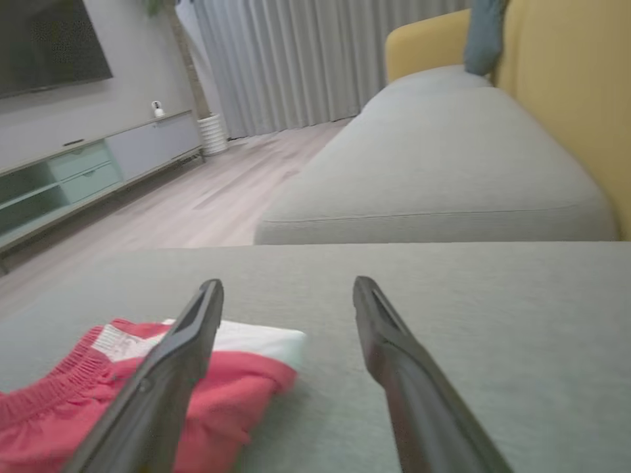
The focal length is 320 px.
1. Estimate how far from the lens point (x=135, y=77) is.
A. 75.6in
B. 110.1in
B
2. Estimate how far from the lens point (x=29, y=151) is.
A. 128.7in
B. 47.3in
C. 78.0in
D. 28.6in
C
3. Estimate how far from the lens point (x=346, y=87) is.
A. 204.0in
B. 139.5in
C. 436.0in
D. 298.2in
B
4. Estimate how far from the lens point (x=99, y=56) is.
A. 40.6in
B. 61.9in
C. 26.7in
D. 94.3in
D
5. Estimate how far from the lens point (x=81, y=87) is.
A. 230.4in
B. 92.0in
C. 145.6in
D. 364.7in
B
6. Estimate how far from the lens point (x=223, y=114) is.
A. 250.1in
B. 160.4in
B
